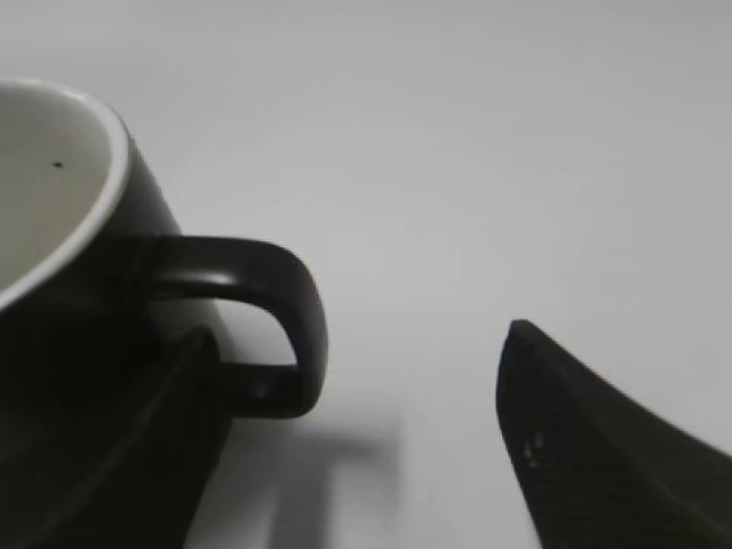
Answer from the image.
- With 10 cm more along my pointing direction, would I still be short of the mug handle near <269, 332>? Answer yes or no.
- No.
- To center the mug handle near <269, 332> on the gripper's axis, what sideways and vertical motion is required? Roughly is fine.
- It's 3 cm left and 2 cm down.
